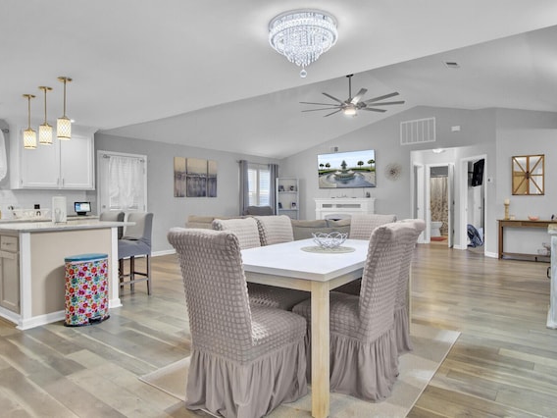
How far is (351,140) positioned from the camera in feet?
31.5

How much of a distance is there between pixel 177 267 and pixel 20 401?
13.3 feet

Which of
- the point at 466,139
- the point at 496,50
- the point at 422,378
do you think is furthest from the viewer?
the point at 466,139

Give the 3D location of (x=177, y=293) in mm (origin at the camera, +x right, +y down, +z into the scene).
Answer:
(-1165, 982, 4327)

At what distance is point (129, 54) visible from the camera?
313 cm

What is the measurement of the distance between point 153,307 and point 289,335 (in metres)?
2.29

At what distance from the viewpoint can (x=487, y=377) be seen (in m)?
2.26

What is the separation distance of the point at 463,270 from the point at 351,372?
433cm

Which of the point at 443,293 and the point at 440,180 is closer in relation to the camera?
the point at 443,293

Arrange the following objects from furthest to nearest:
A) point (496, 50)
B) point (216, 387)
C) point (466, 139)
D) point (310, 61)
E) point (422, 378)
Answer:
point (466, 139) → point (496, 50) → point (310, 61) → point (422, 378) → point (216, 387)

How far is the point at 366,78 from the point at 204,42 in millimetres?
4652

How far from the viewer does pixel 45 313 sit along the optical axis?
11.0 ft

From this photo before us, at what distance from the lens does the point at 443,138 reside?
801cm

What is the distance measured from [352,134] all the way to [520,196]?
4136 mm

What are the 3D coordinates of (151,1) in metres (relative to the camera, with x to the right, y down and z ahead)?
(-0.78, -1.28, 2.30)

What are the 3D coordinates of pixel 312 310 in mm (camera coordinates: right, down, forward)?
(165, 495, 1830)

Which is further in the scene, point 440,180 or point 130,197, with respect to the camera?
point 440,180

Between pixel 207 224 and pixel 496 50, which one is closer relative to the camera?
pixel 496 50

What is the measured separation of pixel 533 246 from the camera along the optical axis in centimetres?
647

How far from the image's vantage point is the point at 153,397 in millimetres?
2051

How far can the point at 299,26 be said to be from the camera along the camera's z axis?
251 centimetres

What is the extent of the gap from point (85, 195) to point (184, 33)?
14.4ft

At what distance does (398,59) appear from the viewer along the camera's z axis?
3.33 metres
